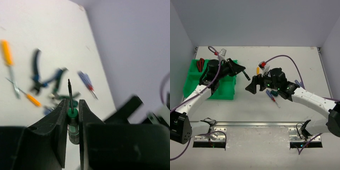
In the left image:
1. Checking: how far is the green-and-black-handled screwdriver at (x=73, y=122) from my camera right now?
12.7 centimetres
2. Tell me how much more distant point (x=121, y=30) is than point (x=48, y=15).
24.7 centimetres
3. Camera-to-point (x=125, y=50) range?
77.2 centimetres
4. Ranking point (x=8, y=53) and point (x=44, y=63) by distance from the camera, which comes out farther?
Point (x=44, y=63)
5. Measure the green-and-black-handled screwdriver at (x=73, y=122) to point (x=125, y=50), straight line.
72.2 centimetres
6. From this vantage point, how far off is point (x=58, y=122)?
8.4 centimetres
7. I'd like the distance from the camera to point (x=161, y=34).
67.4 centimetres
